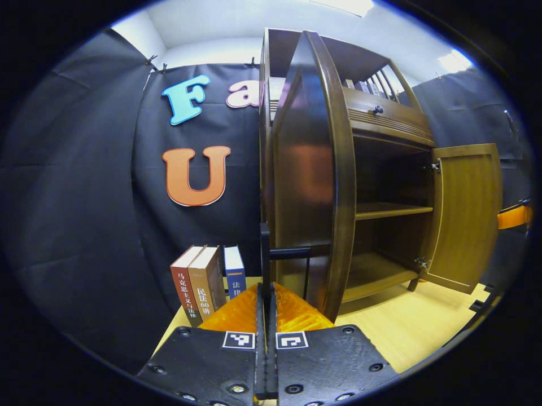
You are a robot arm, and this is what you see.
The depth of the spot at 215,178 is 74.8 cm.
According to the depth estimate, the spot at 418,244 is 47.2 cm from the camera.
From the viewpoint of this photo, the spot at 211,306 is 32.5 cm away.
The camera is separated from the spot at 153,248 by 70.2 cm.
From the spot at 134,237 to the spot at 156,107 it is 70.6 cm.
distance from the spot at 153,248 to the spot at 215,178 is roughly 48.9 cm
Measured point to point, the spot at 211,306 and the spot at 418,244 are 68.2 cm apart.
